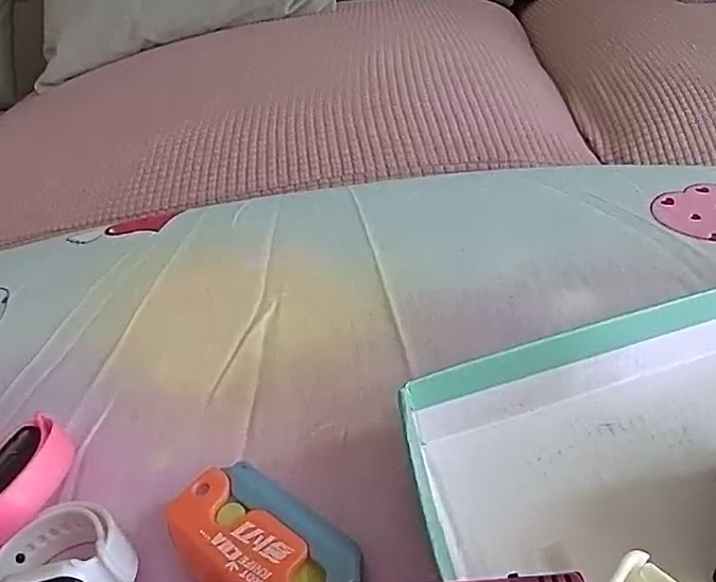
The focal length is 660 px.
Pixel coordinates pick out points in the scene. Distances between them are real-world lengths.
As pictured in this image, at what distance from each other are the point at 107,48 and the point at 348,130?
470 mm

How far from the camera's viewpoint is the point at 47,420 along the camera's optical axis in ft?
0.82

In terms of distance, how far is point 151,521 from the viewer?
0.731 ft

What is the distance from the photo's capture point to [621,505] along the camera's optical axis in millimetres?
189

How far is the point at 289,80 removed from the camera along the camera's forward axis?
567 millimetres

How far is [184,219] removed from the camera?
399 mm

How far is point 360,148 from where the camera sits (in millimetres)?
452

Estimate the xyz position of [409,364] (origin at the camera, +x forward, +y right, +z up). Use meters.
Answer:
(0.259, 0.021, -0.029)

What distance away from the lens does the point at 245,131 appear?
49.2cm

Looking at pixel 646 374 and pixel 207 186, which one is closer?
pixel 646 374

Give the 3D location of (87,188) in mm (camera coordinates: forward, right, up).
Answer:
(498, -218, 90)

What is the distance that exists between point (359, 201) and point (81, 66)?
23.33 inches

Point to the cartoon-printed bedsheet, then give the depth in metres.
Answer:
(273, 329), 0.291 metres

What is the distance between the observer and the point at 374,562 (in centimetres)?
19.5

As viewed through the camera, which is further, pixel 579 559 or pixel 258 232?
pixel 258 232

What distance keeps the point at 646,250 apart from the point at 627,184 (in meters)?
0.07

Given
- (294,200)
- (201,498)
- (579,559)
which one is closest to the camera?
(579,559)

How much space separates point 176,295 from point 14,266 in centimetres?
16.2
